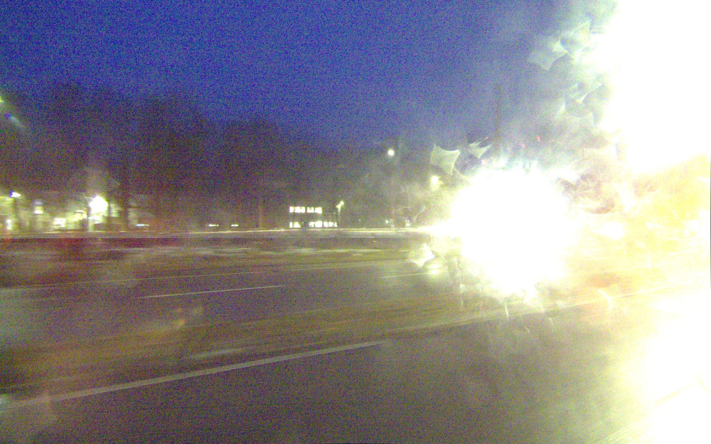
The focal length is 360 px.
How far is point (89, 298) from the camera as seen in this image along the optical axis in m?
11.2

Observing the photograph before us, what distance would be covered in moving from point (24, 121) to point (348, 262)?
44.1 m

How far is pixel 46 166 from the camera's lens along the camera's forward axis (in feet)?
123

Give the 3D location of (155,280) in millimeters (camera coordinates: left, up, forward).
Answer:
(5860, -1553, 10528)

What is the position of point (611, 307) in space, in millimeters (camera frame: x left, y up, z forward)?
(-4721, -1478, 6788)

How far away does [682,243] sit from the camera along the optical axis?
39.2 m

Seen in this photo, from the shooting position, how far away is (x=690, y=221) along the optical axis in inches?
1528

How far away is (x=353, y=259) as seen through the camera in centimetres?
1435

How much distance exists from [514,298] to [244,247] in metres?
10.1

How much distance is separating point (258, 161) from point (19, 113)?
24779mm

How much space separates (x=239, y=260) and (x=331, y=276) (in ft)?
12.9

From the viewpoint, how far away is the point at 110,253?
11260mm

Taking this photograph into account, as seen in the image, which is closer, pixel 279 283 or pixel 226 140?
pixel 279 283

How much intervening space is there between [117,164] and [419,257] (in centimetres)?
4586

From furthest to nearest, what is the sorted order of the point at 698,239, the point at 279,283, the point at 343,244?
the point at 698,239 → the point at 343,244 → the point at 279,283

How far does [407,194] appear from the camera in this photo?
34325mm

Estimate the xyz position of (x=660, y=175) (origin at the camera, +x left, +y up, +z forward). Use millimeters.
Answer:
(-33025, 5169, 39894)

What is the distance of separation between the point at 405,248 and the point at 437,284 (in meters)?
8.01

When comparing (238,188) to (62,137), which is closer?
(62,137)

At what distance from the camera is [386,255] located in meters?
15.4

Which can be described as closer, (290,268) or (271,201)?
(290,268)

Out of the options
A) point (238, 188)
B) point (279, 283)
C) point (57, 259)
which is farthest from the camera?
point (238, 188)

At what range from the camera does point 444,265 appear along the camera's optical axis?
43.2 feet
